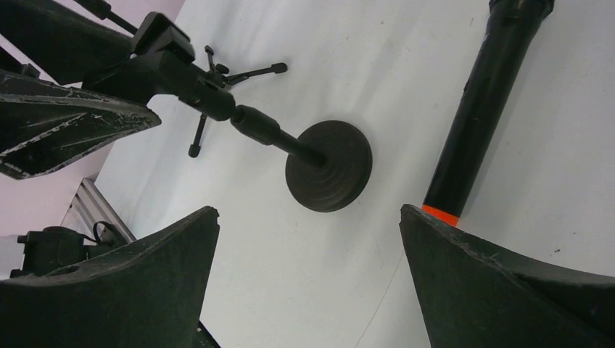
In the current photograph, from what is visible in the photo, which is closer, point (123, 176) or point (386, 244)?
point (386, 244)

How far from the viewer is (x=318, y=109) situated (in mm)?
404

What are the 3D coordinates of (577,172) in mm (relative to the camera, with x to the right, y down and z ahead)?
(212, -2, 244)

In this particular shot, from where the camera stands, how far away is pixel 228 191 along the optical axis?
45.5 centimetres

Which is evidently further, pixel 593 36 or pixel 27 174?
pixel 593 36

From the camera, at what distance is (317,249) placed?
352mm

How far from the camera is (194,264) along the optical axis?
118mm

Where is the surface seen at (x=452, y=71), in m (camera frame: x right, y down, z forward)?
(0.147, -0.107, 0.320)

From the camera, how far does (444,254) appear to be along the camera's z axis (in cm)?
10.2

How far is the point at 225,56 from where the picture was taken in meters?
0.549

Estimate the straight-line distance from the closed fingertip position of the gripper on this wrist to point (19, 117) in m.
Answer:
0.156

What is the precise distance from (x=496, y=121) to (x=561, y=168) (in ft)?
0.204

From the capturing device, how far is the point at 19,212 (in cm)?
67.2

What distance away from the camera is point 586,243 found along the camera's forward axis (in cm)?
23.1

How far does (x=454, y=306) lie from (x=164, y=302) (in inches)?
3.49

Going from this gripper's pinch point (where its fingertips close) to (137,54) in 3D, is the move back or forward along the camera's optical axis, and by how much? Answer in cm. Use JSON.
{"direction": "forward", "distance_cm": 4.4}

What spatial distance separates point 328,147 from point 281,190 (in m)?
0.086

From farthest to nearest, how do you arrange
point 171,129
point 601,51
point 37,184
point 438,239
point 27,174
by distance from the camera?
1. point 37,184
2. point 171,129
3. point 601,51
4. point 27,174
5. point 438,239

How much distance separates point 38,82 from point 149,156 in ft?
1.590

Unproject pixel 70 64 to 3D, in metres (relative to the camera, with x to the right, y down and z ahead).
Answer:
(-0.156, -0.072, 0.201)

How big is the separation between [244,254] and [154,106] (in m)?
0.413

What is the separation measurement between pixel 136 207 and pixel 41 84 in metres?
0.480

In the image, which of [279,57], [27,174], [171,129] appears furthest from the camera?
[171,129]

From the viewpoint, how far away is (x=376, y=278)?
1.011 ft

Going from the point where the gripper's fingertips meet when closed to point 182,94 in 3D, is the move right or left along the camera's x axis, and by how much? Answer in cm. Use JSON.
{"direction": "left", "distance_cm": 7.8}

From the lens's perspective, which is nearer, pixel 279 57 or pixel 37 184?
pixel 279 57

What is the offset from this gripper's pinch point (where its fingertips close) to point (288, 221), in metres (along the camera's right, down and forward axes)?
(-0.026, 0.040, 0.234)
